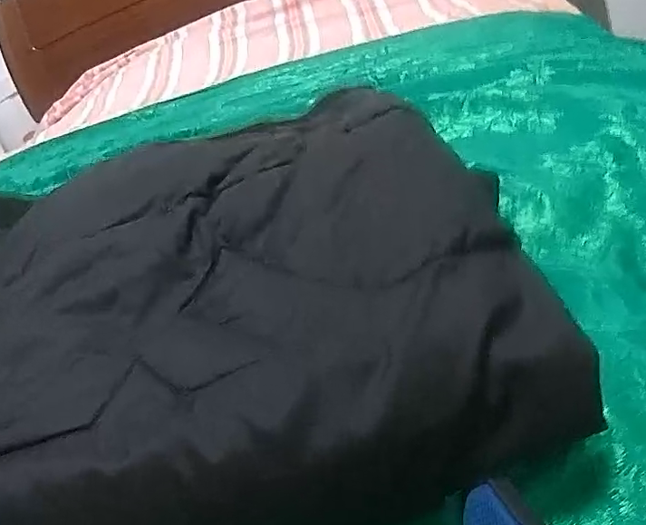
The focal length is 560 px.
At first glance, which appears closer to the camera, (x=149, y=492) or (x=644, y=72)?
(x=149, y=492)

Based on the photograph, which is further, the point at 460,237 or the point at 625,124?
the point at 625,124

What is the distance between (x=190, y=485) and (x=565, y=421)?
114 mm

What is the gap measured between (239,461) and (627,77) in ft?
1.459

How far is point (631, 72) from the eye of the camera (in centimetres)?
41.5

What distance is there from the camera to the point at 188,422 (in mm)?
161

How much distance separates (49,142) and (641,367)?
4.129 feet

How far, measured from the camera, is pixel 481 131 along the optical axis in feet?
1.334

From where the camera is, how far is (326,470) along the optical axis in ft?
0.491

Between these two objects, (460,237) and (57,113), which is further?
(57,113)

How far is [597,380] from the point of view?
150 mm

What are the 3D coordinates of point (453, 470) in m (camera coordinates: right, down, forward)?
(0.041, 0.061, 0.157)

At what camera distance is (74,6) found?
1.765 m

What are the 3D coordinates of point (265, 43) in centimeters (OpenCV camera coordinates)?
(-13.8, -58.8, 141.6)

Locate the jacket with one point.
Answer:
[218, 312]

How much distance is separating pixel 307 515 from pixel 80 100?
1907 mm

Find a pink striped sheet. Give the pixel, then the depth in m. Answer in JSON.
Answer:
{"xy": [354, 4], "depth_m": 1.464}

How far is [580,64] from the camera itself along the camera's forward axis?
465mm

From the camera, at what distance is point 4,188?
34.72 inches
